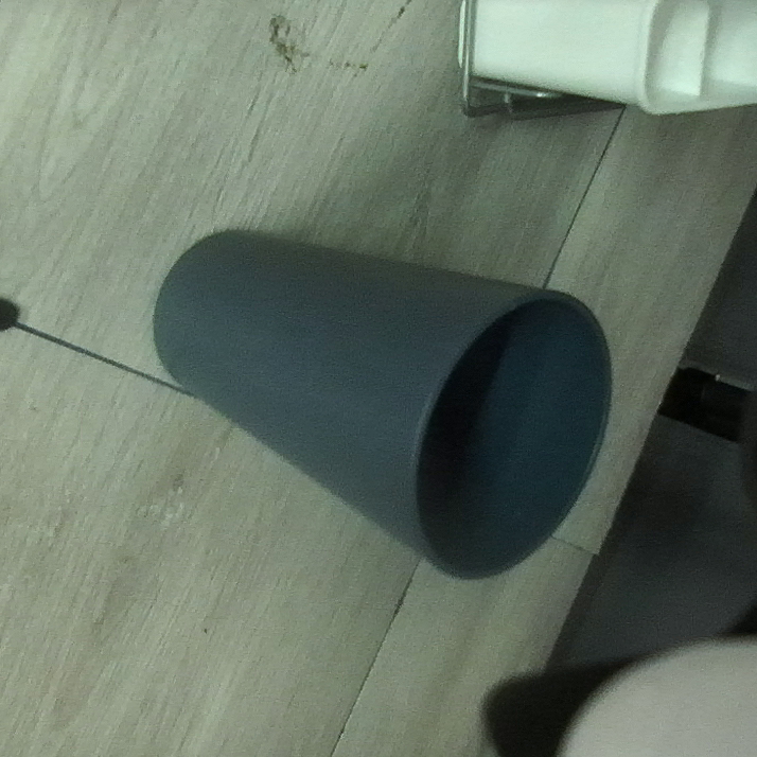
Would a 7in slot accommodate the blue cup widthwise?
Yes.
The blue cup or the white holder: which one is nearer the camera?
The blue cup.
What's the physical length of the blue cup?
Around 6.1in.
